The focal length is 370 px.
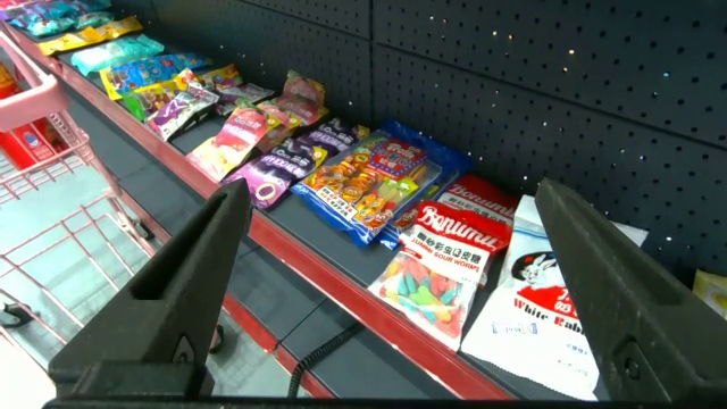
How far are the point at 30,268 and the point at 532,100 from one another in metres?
1.404

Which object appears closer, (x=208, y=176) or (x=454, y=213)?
(x=454, y=213)

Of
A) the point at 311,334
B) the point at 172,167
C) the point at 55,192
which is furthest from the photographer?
the point at 55,192

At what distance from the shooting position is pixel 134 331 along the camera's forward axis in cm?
6.9

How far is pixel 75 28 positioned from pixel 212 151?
923 mm

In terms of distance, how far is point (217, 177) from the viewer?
2.119ft

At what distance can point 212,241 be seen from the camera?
0.312 ft

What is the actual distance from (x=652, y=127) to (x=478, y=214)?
0.738ft

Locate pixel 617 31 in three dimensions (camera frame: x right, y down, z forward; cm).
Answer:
(28.3, -19.5, 41.7)

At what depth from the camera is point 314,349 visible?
0.852 metres

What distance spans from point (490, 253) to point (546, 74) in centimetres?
24.7

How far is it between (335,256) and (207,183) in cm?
29.4

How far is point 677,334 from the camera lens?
6.9 centimetres

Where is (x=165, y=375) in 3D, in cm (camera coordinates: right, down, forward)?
(-3.2, 2.8, 6.1)

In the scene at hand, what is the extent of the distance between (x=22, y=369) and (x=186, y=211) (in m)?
0.522

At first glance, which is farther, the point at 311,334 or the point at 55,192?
the point at 55,192

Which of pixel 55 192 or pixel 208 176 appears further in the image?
pixel 55 192

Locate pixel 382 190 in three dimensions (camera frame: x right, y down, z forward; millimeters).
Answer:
(28, -23, 565)

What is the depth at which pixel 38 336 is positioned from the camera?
0.944 m

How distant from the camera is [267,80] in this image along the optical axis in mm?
904

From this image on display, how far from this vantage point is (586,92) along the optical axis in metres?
0.468

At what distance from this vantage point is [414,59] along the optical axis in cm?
60.2

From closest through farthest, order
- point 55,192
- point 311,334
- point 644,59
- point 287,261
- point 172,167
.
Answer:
point 644,59, point 287,261, point 172,167, point 311,334, point 55,192
